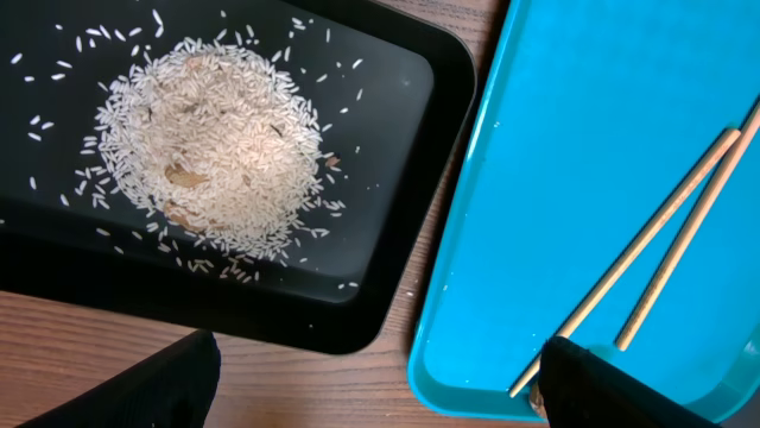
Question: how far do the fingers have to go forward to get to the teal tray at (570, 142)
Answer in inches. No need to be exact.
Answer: 6 in

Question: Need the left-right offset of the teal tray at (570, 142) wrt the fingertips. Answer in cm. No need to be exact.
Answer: Right: 12 cm

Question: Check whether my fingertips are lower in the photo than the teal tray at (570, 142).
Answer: Yes

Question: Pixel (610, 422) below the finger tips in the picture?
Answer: Yes

